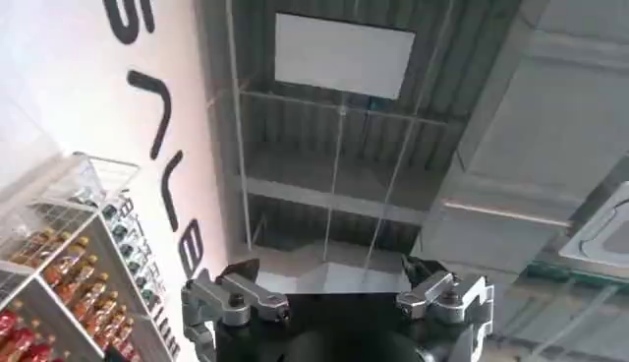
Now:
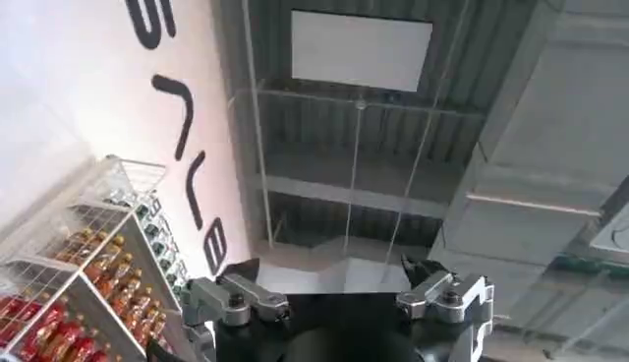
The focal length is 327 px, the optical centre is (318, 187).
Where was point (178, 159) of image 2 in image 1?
[153, 158]
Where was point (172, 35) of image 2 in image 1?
[150, 32]
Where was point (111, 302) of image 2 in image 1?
[71, 307]
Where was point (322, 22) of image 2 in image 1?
[306, 26]
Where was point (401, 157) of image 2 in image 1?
[382, 164]
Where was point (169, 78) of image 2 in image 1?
[146, 74]
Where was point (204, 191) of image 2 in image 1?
[181, 191]
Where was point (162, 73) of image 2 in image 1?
[139, 69]
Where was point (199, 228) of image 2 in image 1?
[174, 229]
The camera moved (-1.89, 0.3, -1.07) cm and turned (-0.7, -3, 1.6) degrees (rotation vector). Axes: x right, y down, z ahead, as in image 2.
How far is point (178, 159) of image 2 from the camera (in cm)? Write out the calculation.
Same point in image 1: (153, 158)
Lens distortion: small
Without the rotation = (153, 158) rotated by (0.7, 3, -1.6) degrees = (173, 159)
Shift in x = 173 - 178 = -5 px, too small to triangulate
Depth by eye ≈ 148.8 cm
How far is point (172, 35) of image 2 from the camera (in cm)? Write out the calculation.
Same point in image 1: (150, 32)
Lens distortion: small
Without the rotation = (150, 32) rotated by (0.7, 3, -1.6) degrees = (166, 36)
Shift in x = 166 - 172 = -6 px, too small to triangulate
Depth by eye ≈ 128.3 cm
